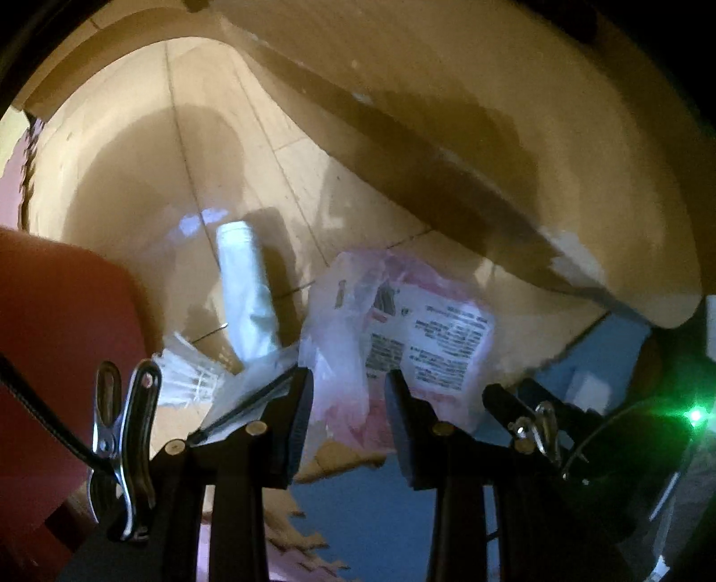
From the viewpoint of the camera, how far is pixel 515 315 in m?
0.205

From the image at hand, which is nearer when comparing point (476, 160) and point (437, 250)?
point (476, 160)

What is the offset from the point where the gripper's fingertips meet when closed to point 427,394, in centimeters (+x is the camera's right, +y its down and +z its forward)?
(5.8, 3.1, 5.2)

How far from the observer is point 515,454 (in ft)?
0.202

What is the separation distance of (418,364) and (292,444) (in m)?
0.125

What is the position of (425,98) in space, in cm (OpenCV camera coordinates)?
(2.8, -7.2, 7.3)

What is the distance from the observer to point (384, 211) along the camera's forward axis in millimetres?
200

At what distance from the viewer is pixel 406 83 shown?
0.073 m

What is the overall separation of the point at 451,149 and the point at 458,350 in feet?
0.478

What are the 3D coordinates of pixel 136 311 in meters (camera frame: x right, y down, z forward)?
(-0.188, 0.007, 0.192)

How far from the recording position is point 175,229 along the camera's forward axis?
0.193 meters

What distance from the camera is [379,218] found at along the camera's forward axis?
200mm

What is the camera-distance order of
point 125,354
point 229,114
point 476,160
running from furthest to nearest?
point 229,114 > point 125,354 > point 476,160

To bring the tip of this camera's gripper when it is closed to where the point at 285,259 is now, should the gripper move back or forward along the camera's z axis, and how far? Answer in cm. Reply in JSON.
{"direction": "forward", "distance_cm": 6.7}

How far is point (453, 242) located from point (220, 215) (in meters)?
0.187

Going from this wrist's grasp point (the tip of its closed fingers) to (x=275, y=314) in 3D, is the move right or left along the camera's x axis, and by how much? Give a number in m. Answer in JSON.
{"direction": "left", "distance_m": 0.048}

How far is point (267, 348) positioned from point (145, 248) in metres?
0.151

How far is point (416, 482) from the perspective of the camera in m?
0.065

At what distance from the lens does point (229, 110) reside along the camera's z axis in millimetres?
191

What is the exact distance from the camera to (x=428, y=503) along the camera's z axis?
0.196m

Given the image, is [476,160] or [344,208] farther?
[344,208]

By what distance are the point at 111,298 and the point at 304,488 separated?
0.751 ft

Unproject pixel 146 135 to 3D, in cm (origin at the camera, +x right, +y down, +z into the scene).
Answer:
(-21.2, -17.8, 18.7)

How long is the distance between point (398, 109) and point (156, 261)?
219 mm

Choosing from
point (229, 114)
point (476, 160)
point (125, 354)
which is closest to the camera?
point (476, 160)

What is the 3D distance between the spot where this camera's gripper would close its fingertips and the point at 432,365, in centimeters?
8.2
